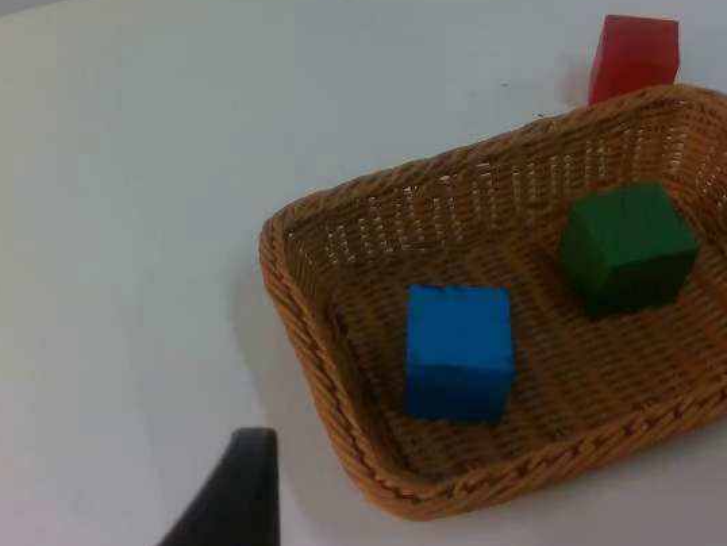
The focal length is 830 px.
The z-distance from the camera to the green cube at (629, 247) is 0.425 m.
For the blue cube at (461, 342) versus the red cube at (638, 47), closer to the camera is the blue cube.
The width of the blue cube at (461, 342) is 0.049 m.
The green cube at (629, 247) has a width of 0.070 m.
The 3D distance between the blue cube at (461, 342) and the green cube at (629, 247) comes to 0.106 m.
